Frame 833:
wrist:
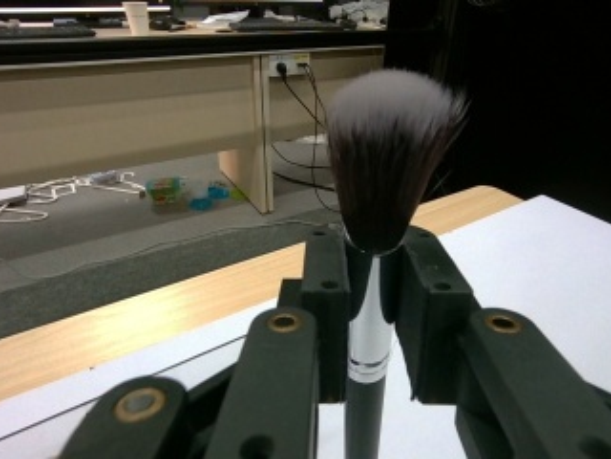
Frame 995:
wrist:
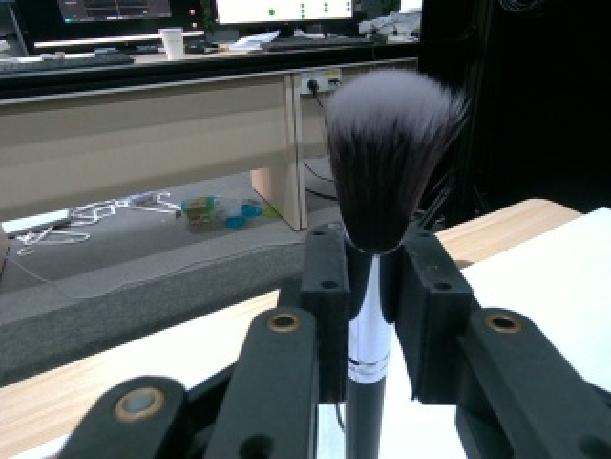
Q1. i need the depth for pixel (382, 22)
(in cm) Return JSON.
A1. {"answer_cm": 178}

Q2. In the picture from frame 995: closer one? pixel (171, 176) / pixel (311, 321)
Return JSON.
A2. {"answer": "pixel (311, 321)"}

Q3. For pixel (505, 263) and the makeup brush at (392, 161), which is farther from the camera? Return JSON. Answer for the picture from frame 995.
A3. {"answer": "pixel (505, 263)"}

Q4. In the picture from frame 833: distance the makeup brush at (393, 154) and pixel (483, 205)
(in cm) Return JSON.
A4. {"answer_cm": 58}

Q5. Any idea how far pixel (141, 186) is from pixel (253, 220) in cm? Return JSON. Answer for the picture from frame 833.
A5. {"answer_cm": 72}

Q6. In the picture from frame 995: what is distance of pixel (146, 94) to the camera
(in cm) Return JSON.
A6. {"answer_cm": 143}

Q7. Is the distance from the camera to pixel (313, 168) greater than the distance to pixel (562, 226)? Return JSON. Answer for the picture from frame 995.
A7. {"answer": true}

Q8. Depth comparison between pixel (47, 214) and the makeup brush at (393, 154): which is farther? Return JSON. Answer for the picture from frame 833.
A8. {"answer": "pixel (47, 214)"}

